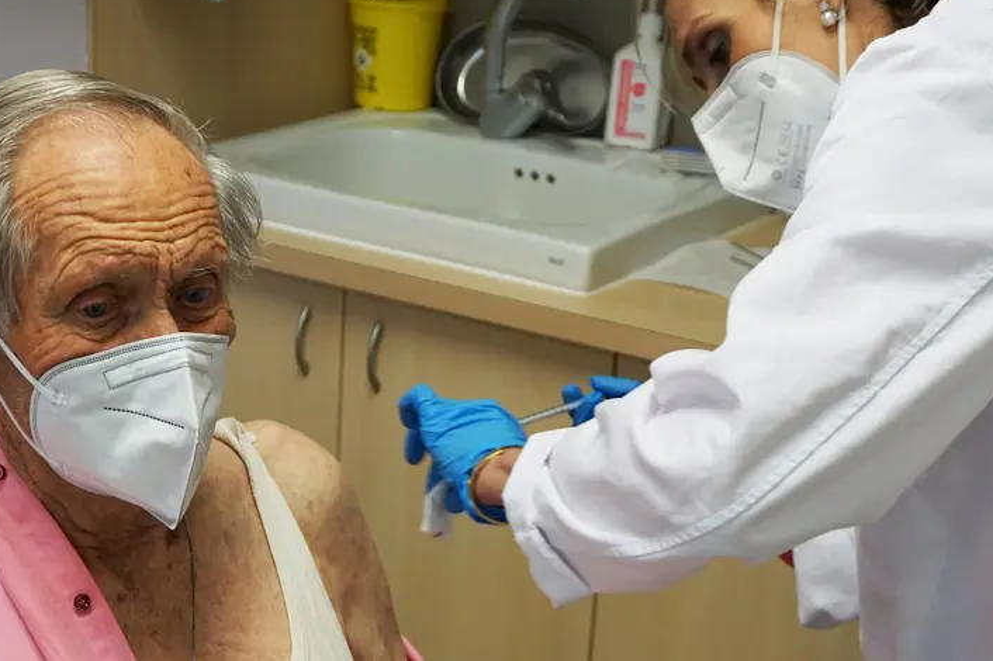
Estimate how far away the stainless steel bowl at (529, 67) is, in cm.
274.4
